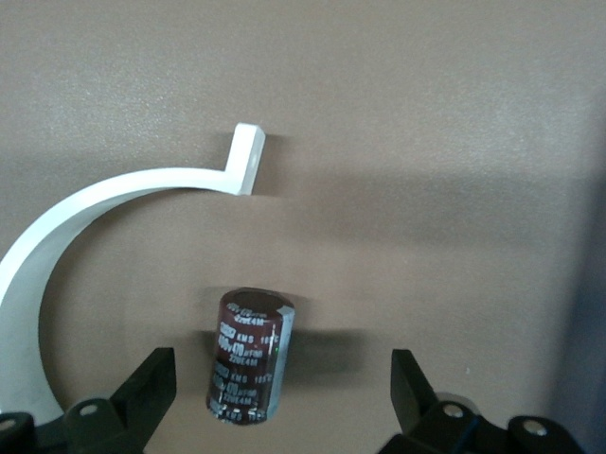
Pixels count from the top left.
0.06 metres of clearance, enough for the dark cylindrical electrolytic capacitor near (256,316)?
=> Yes.
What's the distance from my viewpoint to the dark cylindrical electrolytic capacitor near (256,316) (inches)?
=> ~5.3 inches.
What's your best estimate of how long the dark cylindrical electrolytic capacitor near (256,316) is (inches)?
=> ~2.1 inches.
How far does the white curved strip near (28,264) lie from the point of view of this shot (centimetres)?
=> ~13.5 centimetres.
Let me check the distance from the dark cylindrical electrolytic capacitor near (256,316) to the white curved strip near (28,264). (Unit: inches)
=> ~3.4 inches.
